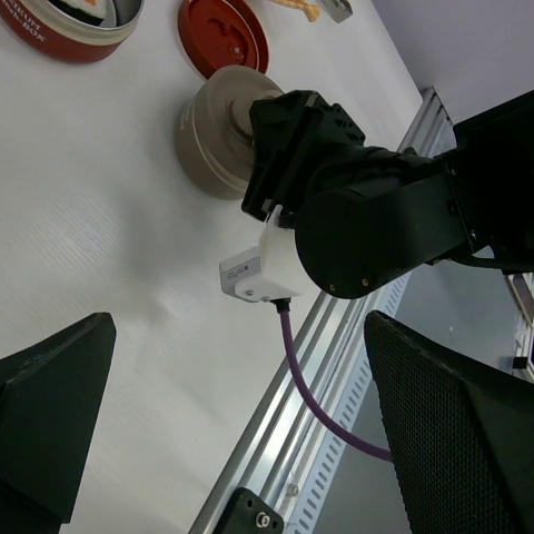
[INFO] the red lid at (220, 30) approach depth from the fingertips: 437 millimetres
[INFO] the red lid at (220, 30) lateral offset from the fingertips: Left 19 millimetres
